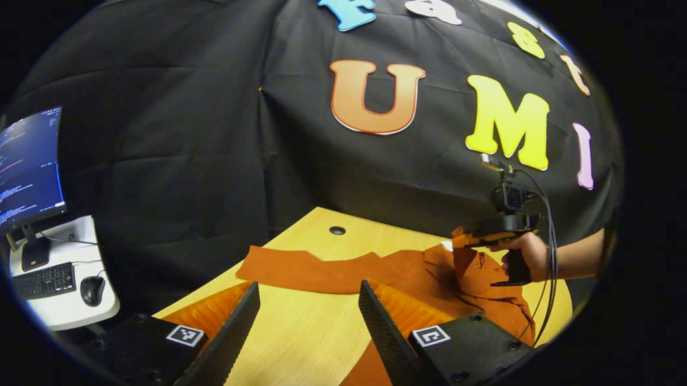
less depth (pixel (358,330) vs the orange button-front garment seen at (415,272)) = pixel (358,330)
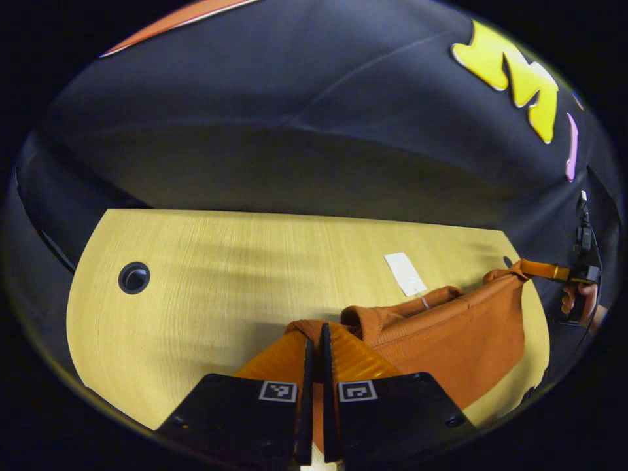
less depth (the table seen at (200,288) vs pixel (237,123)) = pixel (237,123)
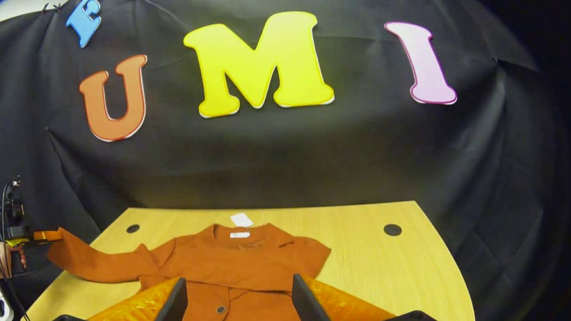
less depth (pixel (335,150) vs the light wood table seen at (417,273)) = the light wood table seen at (417,273)
